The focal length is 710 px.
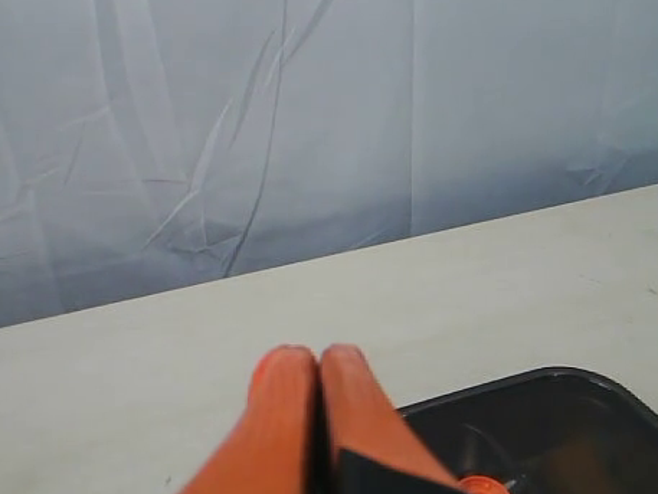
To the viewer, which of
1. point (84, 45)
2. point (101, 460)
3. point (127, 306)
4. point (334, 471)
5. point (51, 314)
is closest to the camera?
point (334, 471)

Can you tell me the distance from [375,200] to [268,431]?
0.73 metres

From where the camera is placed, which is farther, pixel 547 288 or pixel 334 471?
pixel 547 288

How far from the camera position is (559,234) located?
782 millimetres

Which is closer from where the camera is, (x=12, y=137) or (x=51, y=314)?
(x=12, y=137)

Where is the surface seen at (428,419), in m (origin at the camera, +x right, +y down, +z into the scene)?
(0.062, 0.108, 0.454)

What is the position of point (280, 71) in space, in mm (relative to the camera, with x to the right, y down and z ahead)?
(-48, -174, 694)

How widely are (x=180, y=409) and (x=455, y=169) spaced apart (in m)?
0.44

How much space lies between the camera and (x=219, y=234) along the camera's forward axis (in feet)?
2.49

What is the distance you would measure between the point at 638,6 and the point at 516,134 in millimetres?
191

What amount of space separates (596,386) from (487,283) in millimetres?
238

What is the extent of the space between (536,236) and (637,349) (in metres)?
0.20

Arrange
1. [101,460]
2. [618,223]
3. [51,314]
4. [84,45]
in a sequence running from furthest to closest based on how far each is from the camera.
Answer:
[618,223] > [51,314] > [84,45] > [101,460]

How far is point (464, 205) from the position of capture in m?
0.86

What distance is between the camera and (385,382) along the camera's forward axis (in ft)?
1.88

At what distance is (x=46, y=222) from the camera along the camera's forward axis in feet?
2.25

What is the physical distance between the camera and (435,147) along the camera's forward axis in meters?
0.80

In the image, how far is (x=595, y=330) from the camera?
63.1 centimetres

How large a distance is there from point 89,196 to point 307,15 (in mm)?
276

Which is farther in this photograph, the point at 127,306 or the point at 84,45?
the point at 127,306

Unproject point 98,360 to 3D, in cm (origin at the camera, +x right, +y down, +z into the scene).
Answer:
(-19.5, 9.6, 60.1)

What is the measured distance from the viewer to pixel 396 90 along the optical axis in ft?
2.45

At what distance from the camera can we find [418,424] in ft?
1.48
